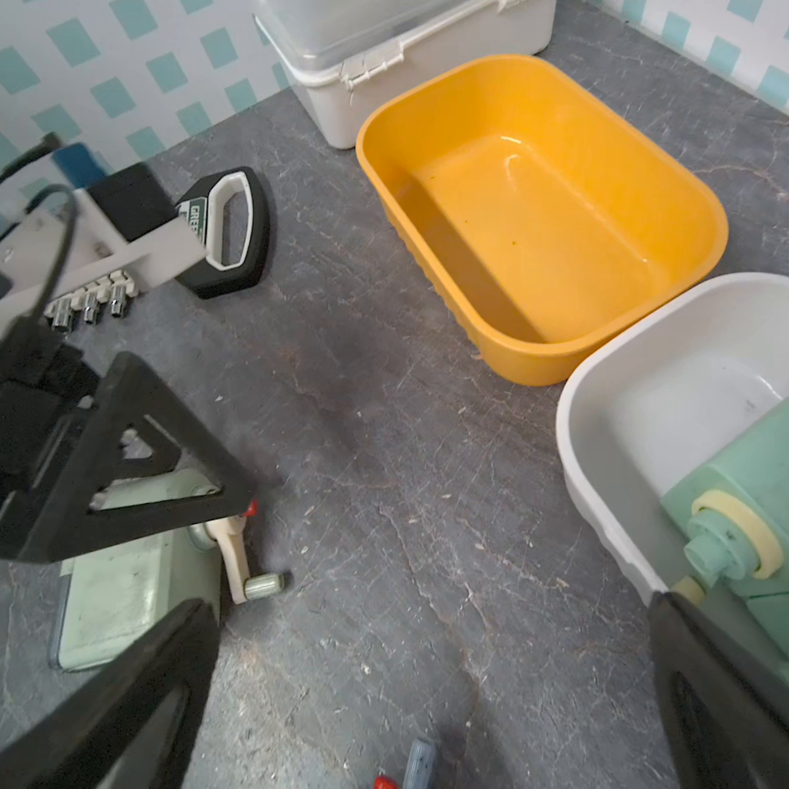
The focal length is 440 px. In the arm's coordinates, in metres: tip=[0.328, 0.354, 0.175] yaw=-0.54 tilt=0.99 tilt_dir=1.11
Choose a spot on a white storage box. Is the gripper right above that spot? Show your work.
White storage box: pixel (360, 50)
Where the gripper would land: (463, 648)
Error right in the picture ≈ -0.069 m
Error up in the picture ≈ 0.398 m
Picture right, in the arm's axes = (cos(yaw), sin(yaw)) = (cos(-0.54), sin(-0.54)) = (0.858, -0.514)
Picture up, in the arm's axes = (-sin(yaw), cos(yaw)) = (0.514, 0.858)
Move = error right * picture right + error up * picture up = -0.069 * (0.858, -0.514) + 0.398 * (0.514, 0.858) = (0.145, 0.377) m
Goal = tip + move = (0.328, 0.354) + (0.145, 0.377) = (0.473, 0.731) m
Distance to move = sqrt(0.145^2 + 0.377^2) = 0.404 m
Lined up (within 0.02 m)? 0.404 >= 0.02, so no
